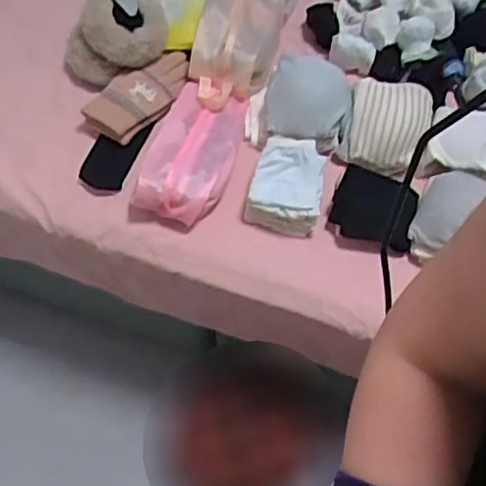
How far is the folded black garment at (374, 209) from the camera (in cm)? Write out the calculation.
Edge pixels: (332, 196), (412, 220)
Real size ≈ 12.7 cm
Apparent size = √((412 − 332)² + (220 − 196)²) = 84 px
Focal length ≈ 620 px
Depth = focal length × real size / apparent size = 620 × 12.7 / 84 = 93.7 cm
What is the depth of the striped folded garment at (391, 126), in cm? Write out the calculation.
Edge pixels: (410, 82), (383, 175)
Real size ≈ 15.0 cm
Apparent size = √((410 − 383)² + (175 − 82)²) = 97 px
Depth = focal length × real size / apparent size = 620 × 15.0 / 97 = 95.9 cm
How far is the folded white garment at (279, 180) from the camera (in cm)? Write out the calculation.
Edge pixels: (302, 139), (279, 233)
Real size ≈ 14.6 cm
Apparent size = √((302 − 279)² + (233 − 139)²) = 97 px
Depth = focal length × real size / apparent size = 620 × 14.6 / 97 = 93.3 cm
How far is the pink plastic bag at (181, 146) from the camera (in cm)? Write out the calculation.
Edge pixels: (232, 97), (183, 225)
Real size ≈ 20.9 cm
Apparent size = √((232 − 183)² + (225 − 97)²) = 137 px
Depth = focal length × real size / apparent size = 620 × 20.9 / 137 = 94.6 cm
